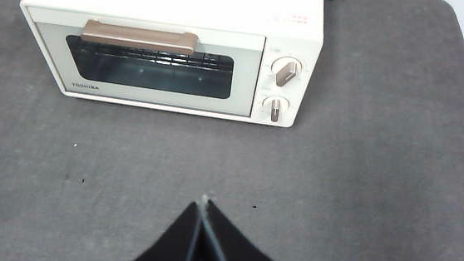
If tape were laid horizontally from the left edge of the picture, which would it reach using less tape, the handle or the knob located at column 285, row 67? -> the handle
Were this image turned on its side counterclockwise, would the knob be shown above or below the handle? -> above
